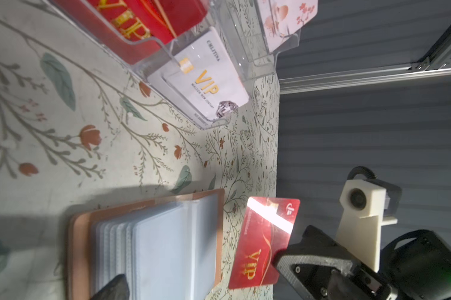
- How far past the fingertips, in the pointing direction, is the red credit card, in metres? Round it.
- 0.07 m
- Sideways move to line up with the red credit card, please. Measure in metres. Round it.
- right: 0.03 m
